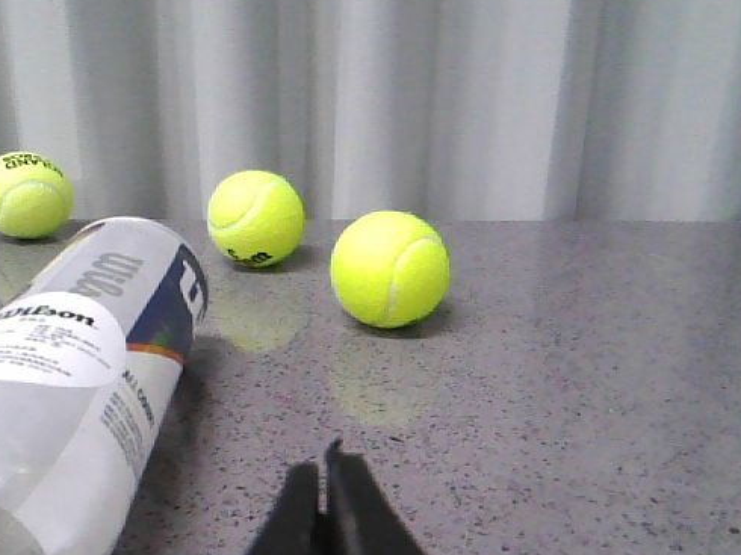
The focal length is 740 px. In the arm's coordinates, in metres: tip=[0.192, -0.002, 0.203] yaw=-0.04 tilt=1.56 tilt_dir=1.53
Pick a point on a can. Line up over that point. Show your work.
Can: at (31, 433)
Going straight down, the gripper lands: below the picture
Gap right in the picture: about -0.081 m
Gap up in the picture: about 0.080 m
Picture right, in the arm's axes = (cos(yaw), sin(yaw)) = (cos(-0.04), sin(-0.04)) = (0.999, -0.040)
Picture up, in the arm's axes = (-sin(yaw), cos(yaw)) = (0.040, 0.999)
Move = gap right * picture right + gap up * picture up = -0.081 * (0.999, -0.040) + 0.080 * (0.040, 0.999) = (-0.078, 0.083) m
Target = tip + move = (0.192, -0.002) + (-0.078, 0.083) = (0.114, 0.081) m
Distance to move = sqrt((-0.078)^2 + 0.083^2) = 0.114 m
Lined up before moving (within 0.02 m)? 0.114 >= 0.02, so no
